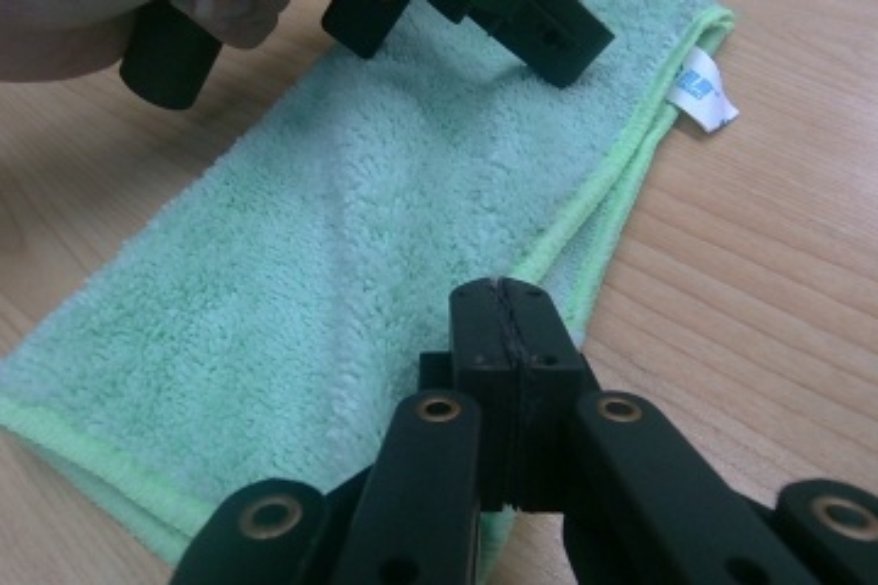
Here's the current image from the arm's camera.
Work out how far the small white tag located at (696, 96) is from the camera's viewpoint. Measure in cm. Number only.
17.1
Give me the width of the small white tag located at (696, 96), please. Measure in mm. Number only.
23
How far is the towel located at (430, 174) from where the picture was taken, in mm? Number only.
158
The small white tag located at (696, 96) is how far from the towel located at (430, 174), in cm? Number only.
9.1
